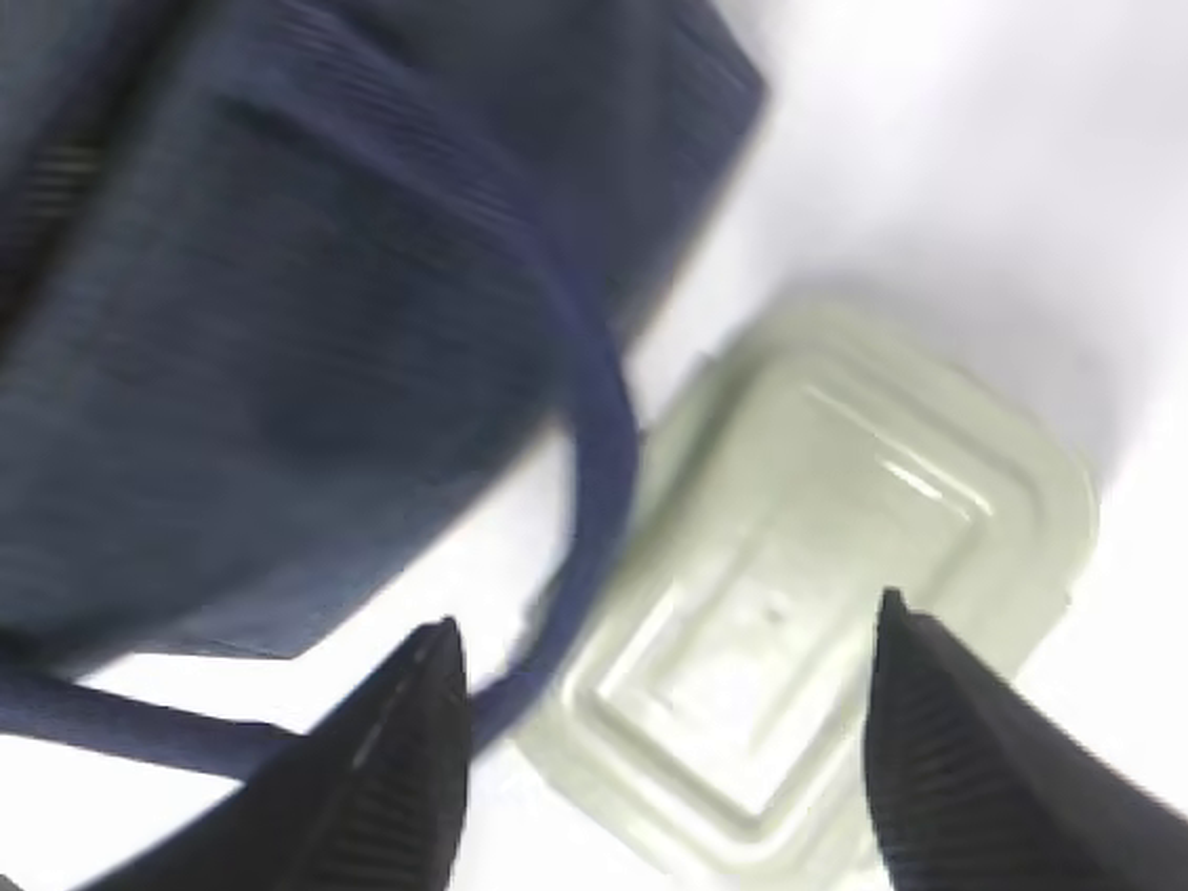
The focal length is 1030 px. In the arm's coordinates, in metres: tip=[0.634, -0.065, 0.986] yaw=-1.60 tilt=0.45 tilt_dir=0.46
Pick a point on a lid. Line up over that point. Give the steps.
Lid: pixel (821, 612)
Where the gripper would land: (779, 554)
Offset right in the image ~ 0.010 m
Offset up in the image ~ -0.014 m
Image right, in the arm's axes = (cos(yaw), sin(yaw)) = (cos(-1.60), sin(-1.60)) = (-0.029, -1.000)
Image up, in the arm's axes = (-sin(yaw), cos(yaw)) = (1.000, -0.029)
Move = offset right * image right + offset up * image up = 0.010 * (-0.029, -1.000) + (-0.014) * (1.000, -0.029) = (-0.014, -0.010) m
New position = tip + move = (0.634, -0.065) + (-0.014, -0.010) = (0.620, -0.075) m
Length of the move = sqrt((-0.014)**2 + (-0.010)**2) = 0.017 m
Lined up before the move (within 0.02 m)? 0.017 < 0.02, so yes
